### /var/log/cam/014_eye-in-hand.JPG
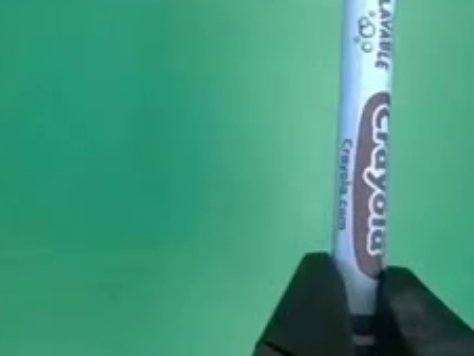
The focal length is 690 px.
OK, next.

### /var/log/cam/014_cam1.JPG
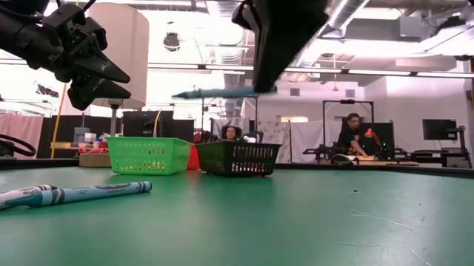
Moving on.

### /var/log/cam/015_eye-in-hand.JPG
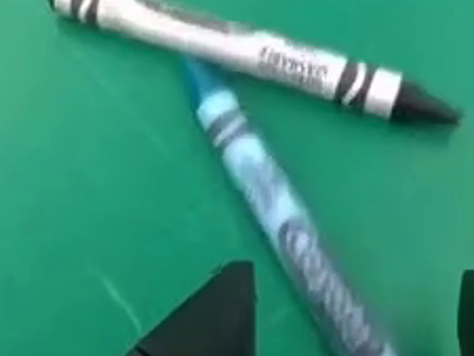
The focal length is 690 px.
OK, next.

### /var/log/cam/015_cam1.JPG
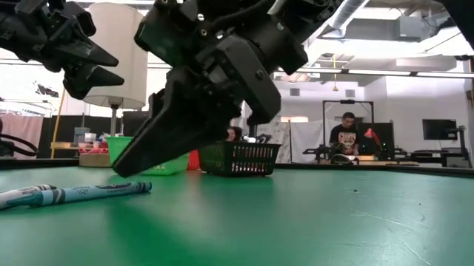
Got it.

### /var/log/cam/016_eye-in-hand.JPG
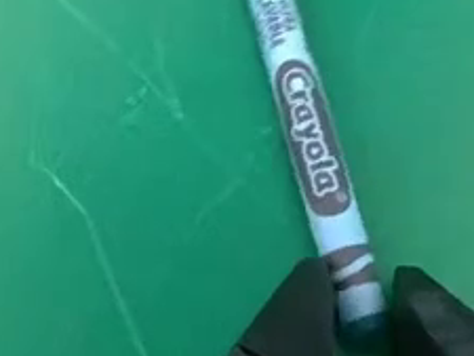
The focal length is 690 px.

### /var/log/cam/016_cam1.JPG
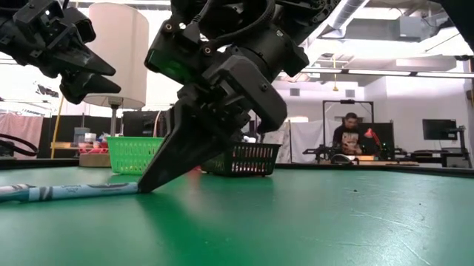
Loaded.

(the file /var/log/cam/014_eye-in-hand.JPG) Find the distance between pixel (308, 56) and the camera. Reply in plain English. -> Around 0.200 metres.
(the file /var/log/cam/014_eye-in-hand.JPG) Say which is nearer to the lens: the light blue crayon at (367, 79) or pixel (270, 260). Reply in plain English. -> The light blue crayon at (367, 79) is the nearer one.
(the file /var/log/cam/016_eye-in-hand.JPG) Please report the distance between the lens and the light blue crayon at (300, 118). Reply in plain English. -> I'd estimate 0.109 metres.
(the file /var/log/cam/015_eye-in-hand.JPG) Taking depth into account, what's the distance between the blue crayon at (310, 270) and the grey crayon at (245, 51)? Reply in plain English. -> Approximately 0.049 metres.
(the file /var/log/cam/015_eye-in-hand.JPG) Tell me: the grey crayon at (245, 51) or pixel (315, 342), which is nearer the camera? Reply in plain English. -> The nearer one is pixel (315, 342).
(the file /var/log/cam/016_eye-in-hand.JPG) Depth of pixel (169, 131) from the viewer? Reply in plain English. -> I'd say 0.118 metres.
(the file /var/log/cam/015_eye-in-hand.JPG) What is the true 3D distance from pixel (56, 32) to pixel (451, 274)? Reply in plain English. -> I'd say 0.100 metres.
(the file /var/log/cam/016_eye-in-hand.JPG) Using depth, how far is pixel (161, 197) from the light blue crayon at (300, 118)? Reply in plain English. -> They're about 0.026 metres apart.
